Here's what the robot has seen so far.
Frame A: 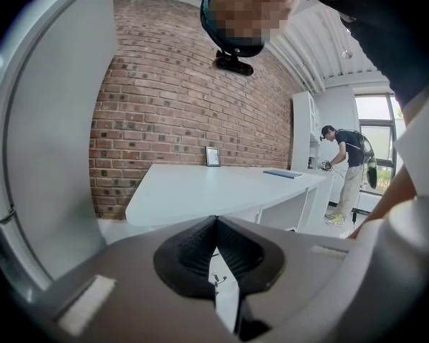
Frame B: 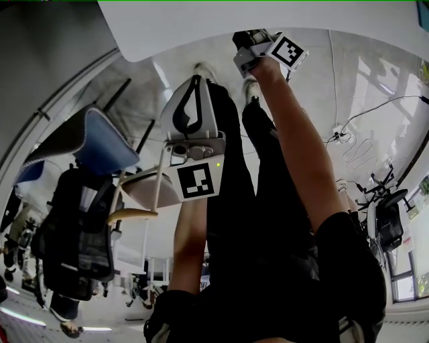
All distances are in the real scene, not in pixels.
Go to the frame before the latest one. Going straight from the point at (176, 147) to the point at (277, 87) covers 151.3 cm.
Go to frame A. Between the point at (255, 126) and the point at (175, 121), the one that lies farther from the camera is the point at (255, 126).
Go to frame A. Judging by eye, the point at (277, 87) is 107.8 cm from the camera.
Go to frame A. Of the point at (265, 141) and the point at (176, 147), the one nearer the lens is the point at (176, 147).
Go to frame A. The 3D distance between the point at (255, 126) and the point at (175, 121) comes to 76.9 cm.
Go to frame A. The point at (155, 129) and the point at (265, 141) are 105.3 cm apart.
